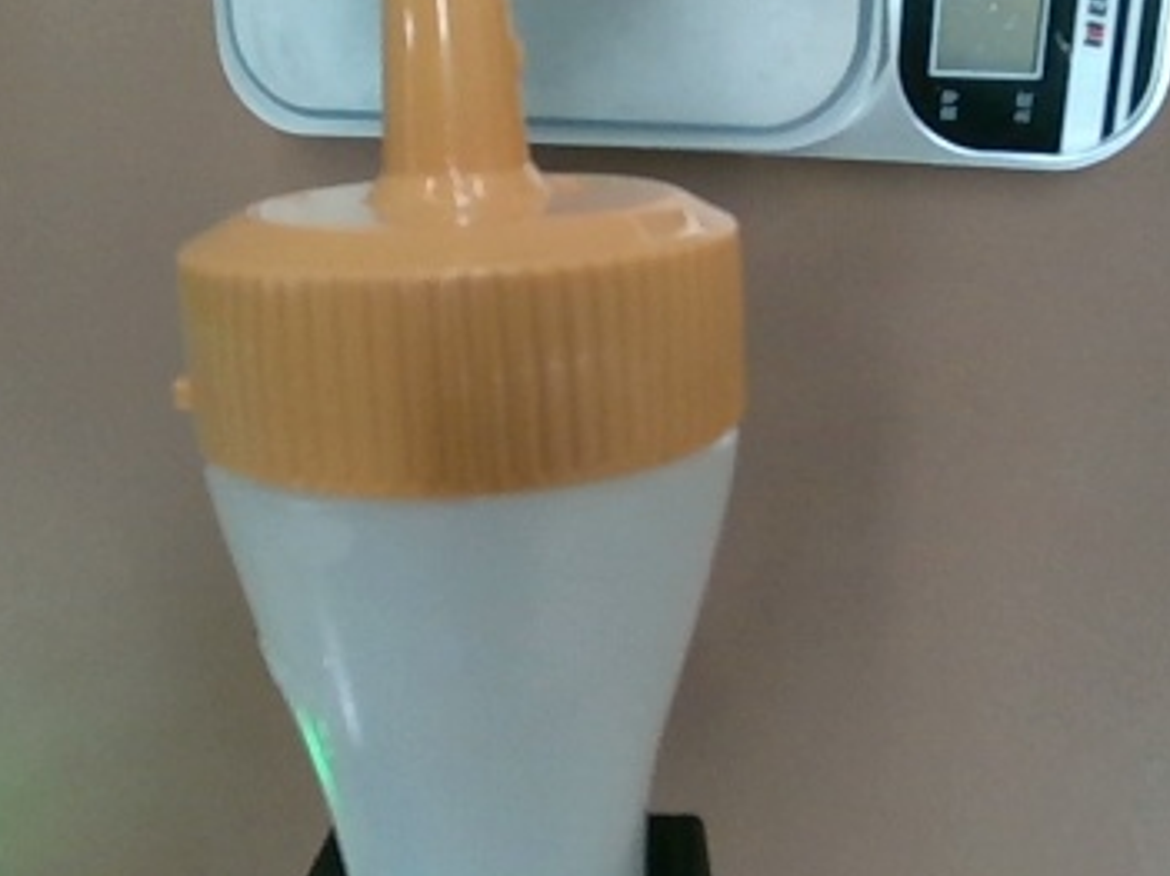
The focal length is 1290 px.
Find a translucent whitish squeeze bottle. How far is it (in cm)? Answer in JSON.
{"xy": [465, 364], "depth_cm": 9.9}
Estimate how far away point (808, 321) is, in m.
0.30
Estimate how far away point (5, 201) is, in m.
0.37
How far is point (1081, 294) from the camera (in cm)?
28.2
